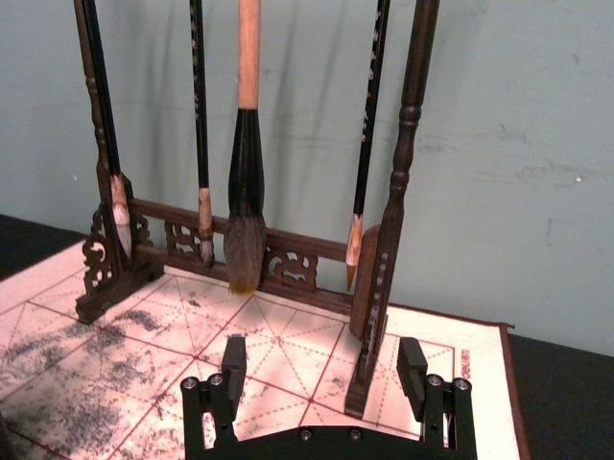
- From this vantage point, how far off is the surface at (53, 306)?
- 36.2 cm.
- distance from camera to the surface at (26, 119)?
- 47.3 cm.
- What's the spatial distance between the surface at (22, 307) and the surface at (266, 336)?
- 23.8 cm.
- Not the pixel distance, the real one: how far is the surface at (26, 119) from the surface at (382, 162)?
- 44.7 cm.
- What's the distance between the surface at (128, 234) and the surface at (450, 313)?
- 32.3 cm.
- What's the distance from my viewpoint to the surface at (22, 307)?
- 35.9 cm.
